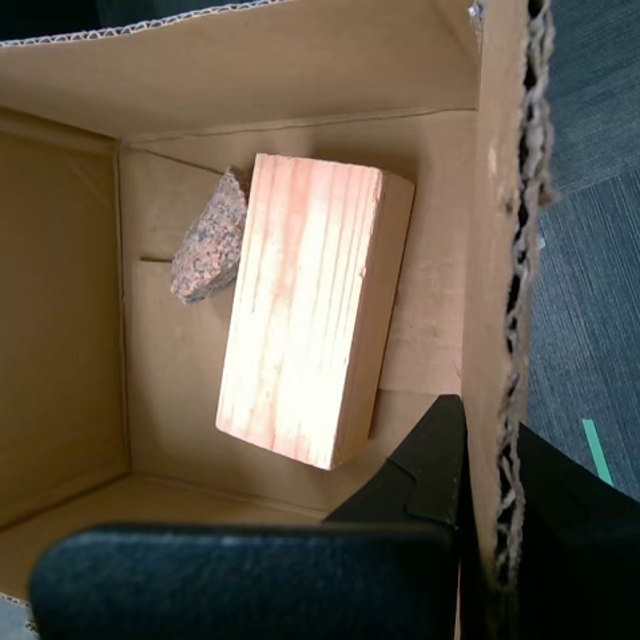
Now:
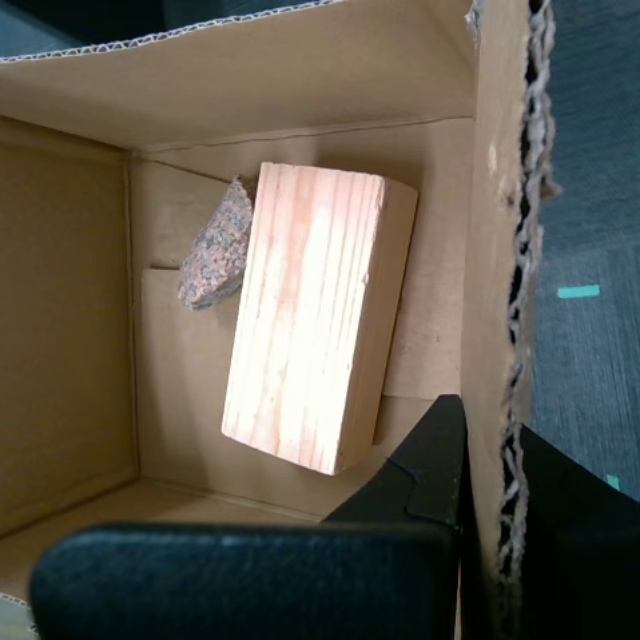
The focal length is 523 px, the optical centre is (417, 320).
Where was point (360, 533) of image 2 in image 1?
on the gripper
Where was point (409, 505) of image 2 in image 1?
on the gripper
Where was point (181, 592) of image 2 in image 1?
on the gripper
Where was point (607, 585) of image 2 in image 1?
on the gripper
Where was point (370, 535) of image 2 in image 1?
on the gripper
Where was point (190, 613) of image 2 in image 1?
on the gripper
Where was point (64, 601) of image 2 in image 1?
on the gripper
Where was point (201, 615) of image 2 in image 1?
on the gripper
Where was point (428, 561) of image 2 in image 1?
on the gripper
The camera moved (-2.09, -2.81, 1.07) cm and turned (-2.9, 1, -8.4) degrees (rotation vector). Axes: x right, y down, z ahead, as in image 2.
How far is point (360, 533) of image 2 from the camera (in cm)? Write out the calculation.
In image 1: it moves with the camera, so can't triangulate
Depth by eye ~ 3.4 cm
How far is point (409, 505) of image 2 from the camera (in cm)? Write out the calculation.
In image 1: it moves with the camera, so can't triangulate
Depth by eye ~ 6.1 cm
